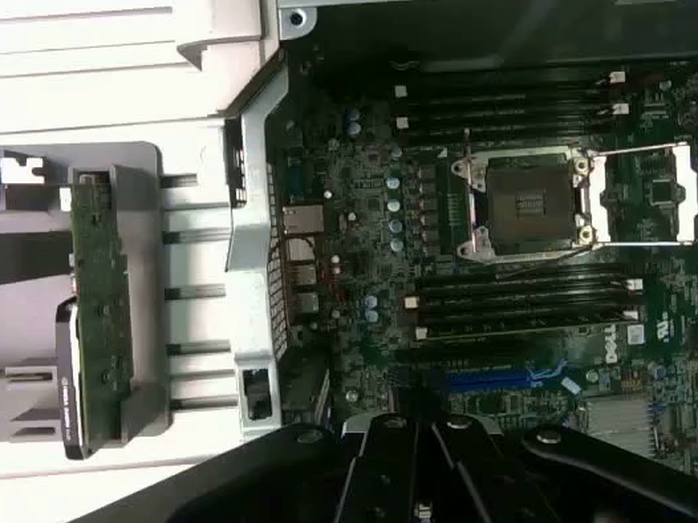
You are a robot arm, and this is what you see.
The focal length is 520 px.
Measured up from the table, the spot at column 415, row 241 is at 2.0 cm.
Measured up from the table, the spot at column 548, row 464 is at 27.2 cm.
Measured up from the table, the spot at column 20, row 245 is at 6.3 cm.
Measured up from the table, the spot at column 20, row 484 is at 0.0 cm.
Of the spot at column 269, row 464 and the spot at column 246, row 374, the spot at column 269, row 464 is higher.
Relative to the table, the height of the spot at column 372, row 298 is 2.6 cm.
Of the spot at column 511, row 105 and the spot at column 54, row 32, the spot at column 54, row 32 is lower.
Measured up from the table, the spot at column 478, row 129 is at 2.1 cm.
